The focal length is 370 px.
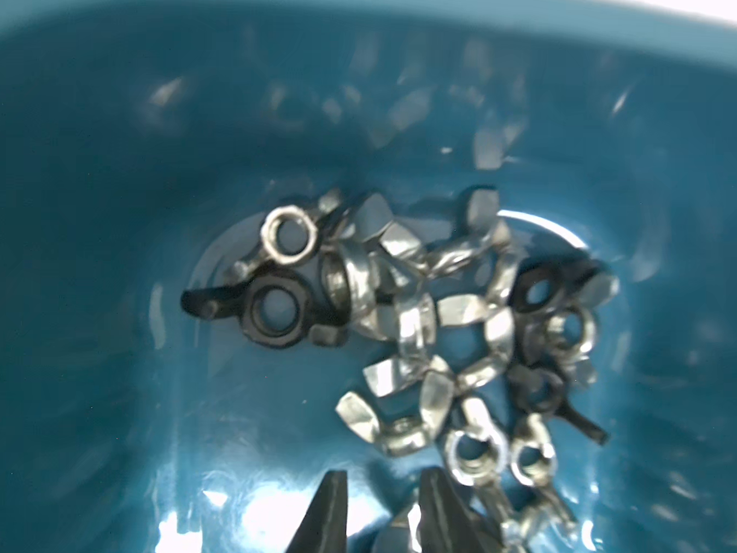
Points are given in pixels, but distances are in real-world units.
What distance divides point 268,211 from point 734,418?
124 mm

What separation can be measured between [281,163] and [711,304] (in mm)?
108

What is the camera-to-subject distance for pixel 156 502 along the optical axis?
0.109m

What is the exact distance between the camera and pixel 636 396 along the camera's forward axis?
106mm

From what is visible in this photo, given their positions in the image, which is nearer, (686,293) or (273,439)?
(686,293)

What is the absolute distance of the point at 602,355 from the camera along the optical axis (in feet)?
0.369

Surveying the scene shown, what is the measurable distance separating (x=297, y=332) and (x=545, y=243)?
0.075 meters

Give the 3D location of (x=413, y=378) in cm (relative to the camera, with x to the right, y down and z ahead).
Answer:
(1.3, 2.7, 10.5)

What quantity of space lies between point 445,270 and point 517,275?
0.023 meters

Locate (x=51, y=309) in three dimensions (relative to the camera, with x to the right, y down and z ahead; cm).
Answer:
(-6.3, 0.6, 7.6)

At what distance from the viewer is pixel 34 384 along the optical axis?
0.075 meters

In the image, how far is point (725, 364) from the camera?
0.270 feet

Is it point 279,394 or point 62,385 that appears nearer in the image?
point 62,385

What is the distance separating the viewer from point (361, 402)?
0.107 m

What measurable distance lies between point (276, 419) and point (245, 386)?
1.3 cm

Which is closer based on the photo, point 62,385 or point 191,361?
point 62,385

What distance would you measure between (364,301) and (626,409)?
3.46 inches

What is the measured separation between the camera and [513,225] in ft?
0.346

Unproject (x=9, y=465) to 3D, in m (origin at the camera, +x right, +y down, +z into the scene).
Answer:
(-0.068, 0.033, 0.072)

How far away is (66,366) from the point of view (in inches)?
3.24

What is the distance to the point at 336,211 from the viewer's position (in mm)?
100
